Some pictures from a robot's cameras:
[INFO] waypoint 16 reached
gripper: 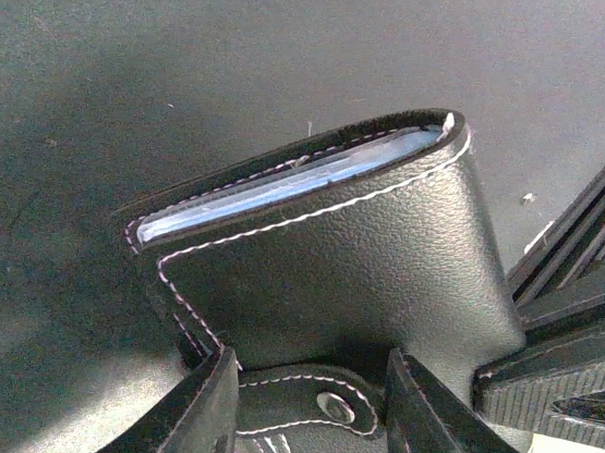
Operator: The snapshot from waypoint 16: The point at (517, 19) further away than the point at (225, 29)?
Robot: Yes
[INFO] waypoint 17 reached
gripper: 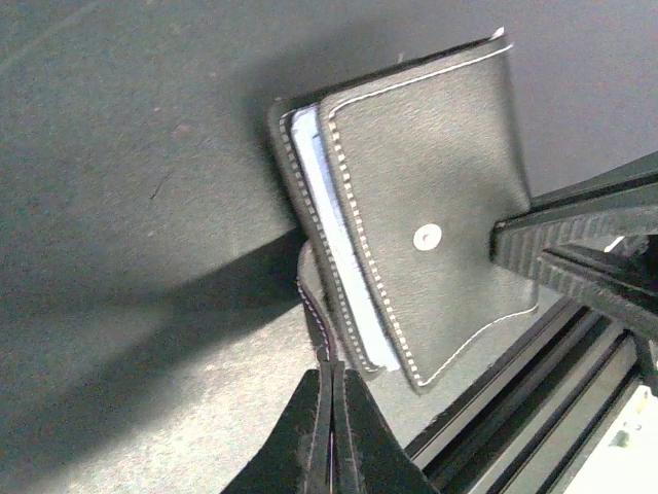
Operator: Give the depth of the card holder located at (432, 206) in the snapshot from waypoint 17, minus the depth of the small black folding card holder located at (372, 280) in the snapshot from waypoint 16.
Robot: 4.7 cm
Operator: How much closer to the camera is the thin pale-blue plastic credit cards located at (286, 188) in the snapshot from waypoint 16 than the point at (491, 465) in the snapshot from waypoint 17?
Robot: 11.3 cm
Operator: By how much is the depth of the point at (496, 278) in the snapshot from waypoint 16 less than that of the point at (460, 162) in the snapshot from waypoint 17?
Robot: 3.9 cm
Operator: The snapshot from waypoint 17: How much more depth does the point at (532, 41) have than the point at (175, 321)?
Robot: About 8.6 cm
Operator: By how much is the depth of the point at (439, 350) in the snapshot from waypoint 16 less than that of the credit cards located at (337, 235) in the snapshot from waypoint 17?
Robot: 3.0 cm
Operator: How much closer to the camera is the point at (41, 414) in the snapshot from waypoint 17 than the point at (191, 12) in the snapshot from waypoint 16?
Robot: 2.9 cm
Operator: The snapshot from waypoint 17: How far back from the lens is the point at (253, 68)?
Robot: About 12.9 cm
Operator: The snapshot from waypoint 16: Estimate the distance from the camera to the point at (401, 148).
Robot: About 7.6 cm
